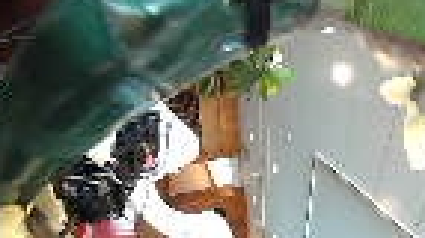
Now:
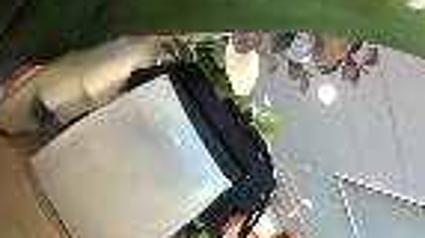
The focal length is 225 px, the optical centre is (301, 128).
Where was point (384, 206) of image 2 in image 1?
[346, 200]
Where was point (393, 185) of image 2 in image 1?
[367, 186]
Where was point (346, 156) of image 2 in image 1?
[334, 141]
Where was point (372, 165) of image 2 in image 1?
[355, 159]
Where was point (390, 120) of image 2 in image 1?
[391, 124]
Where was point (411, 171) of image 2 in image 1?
[389, 178]
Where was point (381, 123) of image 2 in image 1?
[382, 123]
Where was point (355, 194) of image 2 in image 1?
[323, 177]
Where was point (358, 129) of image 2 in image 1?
[356, 119]
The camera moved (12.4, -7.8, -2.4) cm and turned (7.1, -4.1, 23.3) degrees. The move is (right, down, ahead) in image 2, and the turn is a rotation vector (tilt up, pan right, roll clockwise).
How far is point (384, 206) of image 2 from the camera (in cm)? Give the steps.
In image 1: (346, 200)
Lens distortion: too large to triangulate
Depth ≈ 246.4 cm
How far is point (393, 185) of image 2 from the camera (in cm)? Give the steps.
In image 1: (367, 186)
Lens distortion: too large to triangulate
Depth ≈ 221.1 cm
